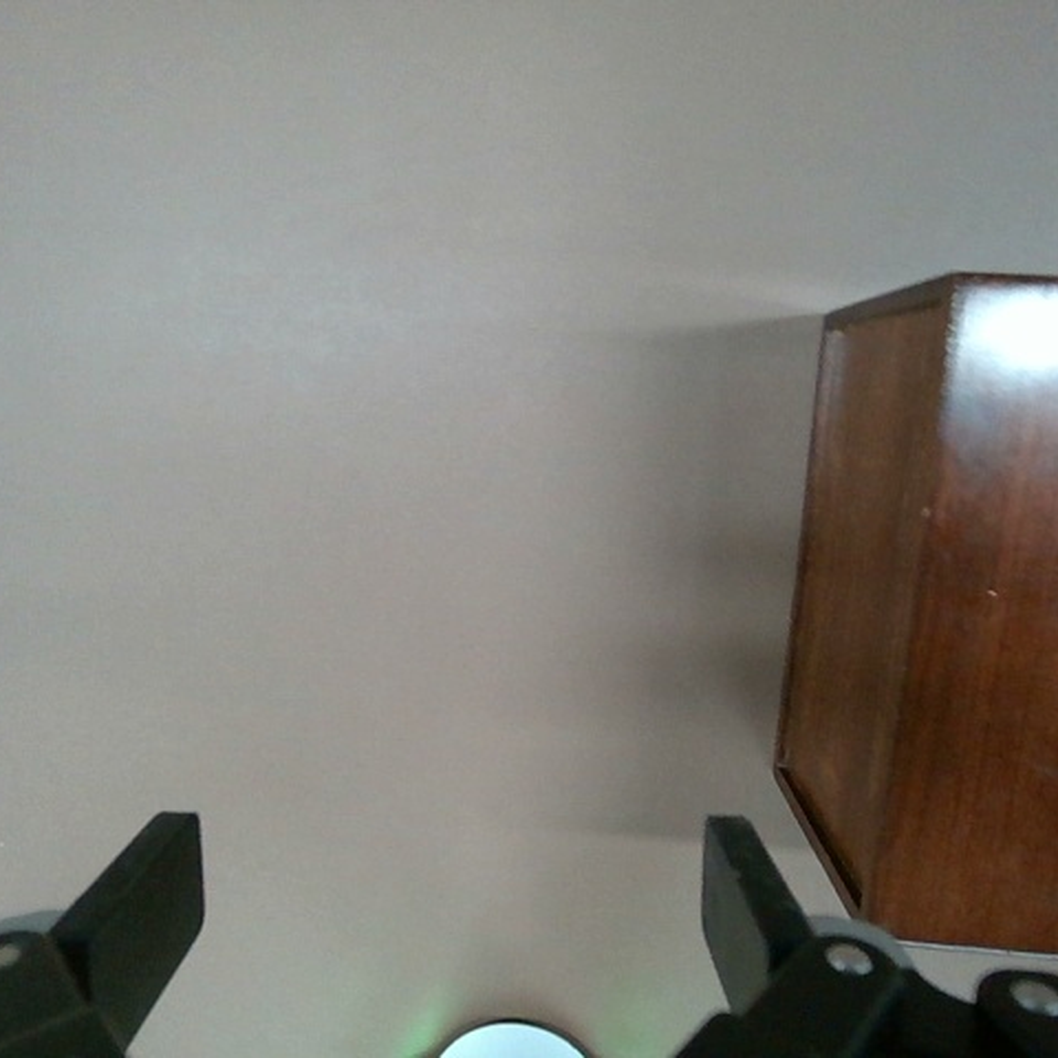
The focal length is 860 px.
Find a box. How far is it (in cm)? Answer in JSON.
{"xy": [992, 620], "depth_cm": 41.6}
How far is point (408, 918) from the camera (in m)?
0.700
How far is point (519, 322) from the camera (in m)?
0.618
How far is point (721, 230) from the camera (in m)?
0.597
